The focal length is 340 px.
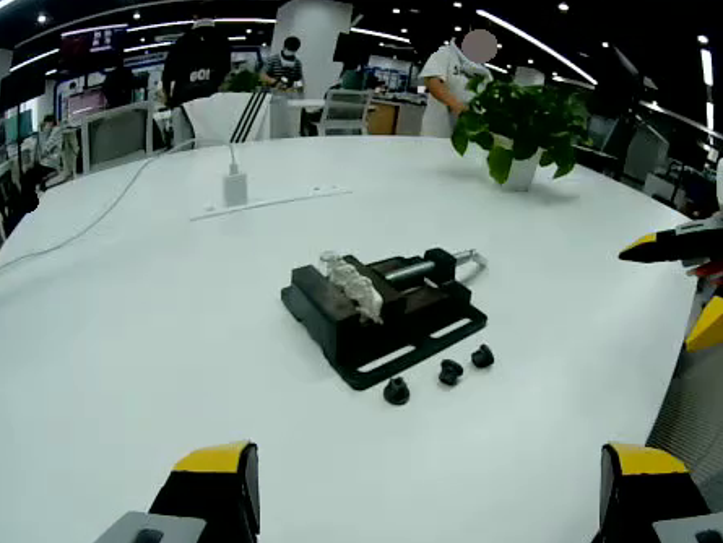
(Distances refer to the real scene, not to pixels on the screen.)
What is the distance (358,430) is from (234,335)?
0.443 ft

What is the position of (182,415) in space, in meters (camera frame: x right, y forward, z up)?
(-0.129, 0.202, -0.094)

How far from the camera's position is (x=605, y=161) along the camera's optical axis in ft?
5.135

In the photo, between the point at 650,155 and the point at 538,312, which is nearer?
the point at 538,312

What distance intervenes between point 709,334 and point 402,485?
0.744ft

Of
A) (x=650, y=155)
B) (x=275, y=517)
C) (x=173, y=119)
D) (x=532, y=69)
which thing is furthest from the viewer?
(x=532, y=69)

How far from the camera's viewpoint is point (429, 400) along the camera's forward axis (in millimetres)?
229

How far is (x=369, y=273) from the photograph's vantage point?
0.946 ft

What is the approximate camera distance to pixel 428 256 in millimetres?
331

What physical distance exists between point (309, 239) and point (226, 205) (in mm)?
183

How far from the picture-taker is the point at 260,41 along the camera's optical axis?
4753 millimetres

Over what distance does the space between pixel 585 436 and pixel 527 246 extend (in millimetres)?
347

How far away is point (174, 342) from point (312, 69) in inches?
222.26

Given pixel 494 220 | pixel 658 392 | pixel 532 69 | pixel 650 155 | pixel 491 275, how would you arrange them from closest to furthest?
pixel 658 392 → pixel 491 275 → pixel 494 220 → pixel 650 155 → pixel 532 69

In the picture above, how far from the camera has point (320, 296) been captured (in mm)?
258

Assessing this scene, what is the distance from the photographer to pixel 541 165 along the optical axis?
79.5cm

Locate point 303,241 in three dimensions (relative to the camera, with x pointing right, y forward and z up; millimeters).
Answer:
(-75, 435, 39)

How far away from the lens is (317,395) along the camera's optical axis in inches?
8.99

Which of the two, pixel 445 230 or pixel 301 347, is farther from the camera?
pixel 445 230

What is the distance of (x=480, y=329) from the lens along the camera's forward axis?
0.301 metres

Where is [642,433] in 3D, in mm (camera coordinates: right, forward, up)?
(225, 187, -130)

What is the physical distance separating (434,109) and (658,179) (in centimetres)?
366.7

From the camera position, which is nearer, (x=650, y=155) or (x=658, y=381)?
(x=658, y=381)
